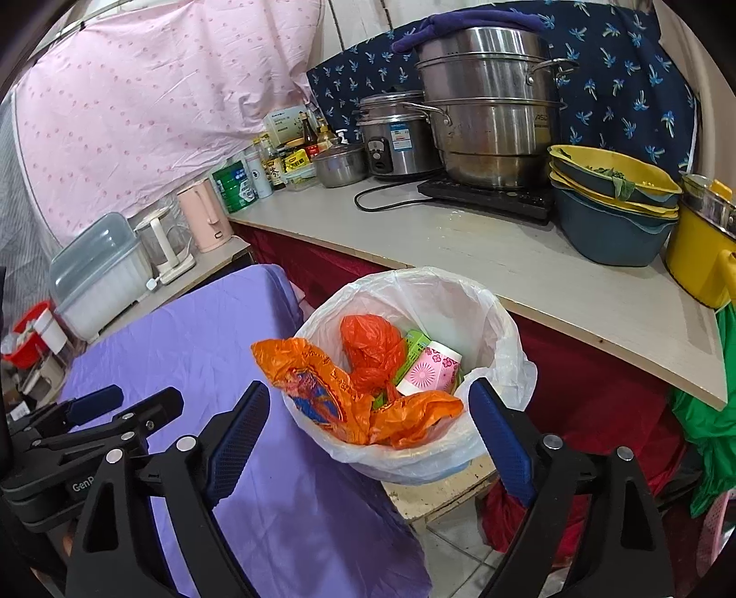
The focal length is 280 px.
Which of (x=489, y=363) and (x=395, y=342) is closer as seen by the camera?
(x=489, y=363)

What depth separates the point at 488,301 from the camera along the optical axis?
0.30m

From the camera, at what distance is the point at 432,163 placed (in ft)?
2.28

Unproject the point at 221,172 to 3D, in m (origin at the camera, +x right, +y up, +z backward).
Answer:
(-0.551, 0.507, -0.868)

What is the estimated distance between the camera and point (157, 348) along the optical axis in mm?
437

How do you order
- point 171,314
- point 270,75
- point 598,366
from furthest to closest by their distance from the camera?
1. point 270,75
2. point 171,314
3. point 598,366

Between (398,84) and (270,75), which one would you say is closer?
(398,84)

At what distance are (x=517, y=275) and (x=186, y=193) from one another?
948 millimetres

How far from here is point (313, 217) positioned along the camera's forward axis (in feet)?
2.15

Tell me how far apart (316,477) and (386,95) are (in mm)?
822

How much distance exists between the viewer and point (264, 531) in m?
0.19

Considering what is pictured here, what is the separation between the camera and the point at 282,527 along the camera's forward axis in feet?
0.64

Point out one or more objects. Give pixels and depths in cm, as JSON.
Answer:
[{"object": "bin", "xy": [414, 460], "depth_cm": 20.4}, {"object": "white liner", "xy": [460, 294], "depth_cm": 34.5}, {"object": "green box", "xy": [418, 343], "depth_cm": 40.4}, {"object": "pink cup", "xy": [430, 368], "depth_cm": 36.5}, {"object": "crumpled orange bag", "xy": [321, 391], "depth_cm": 25.2}]

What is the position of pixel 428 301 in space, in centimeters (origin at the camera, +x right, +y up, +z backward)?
(8.1, 1.0, -39.2)

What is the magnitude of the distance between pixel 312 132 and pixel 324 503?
1240 mm

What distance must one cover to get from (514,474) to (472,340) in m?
0.31

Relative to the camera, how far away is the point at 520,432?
0.234ft

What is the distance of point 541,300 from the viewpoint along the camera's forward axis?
0.953 feet
